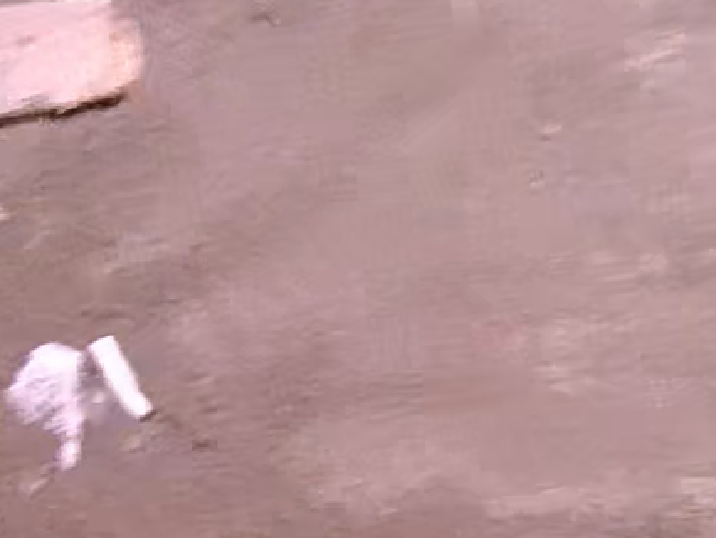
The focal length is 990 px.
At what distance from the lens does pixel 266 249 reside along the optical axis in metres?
0.51

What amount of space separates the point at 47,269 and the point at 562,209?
258 mm

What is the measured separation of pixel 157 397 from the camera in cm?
47.9

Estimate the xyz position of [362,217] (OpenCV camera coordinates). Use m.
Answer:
(0.002, -0.026, 0.510)

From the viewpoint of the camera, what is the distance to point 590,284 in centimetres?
49.1

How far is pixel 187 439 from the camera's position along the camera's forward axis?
0.48m

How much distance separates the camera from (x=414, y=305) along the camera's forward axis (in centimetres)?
50.1

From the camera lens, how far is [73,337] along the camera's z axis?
0.48m

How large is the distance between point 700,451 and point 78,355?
30.4cm

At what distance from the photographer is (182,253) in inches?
19.77

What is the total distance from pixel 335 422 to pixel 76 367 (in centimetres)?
13.1

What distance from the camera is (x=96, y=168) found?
0.52 metres

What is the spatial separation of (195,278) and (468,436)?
158 mm

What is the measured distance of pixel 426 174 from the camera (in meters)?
0.51

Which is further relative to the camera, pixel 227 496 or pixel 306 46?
pixel 306 46

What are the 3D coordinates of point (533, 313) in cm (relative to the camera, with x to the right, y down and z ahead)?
(8.5, 2.2, 49.3)

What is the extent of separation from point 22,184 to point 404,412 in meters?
0.23

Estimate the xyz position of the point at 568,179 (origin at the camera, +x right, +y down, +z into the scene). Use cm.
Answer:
(10.1, -4.3, 49.9)

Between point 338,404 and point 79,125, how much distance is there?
20.1cm
